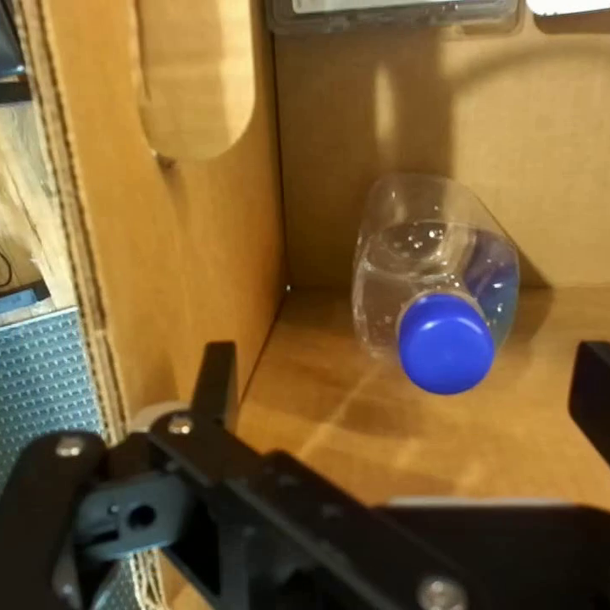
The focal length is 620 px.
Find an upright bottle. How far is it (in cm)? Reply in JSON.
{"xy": [425, 253], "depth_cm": 25.9}
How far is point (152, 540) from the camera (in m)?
0.12
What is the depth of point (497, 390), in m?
0.26
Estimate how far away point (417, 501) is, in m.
0.10
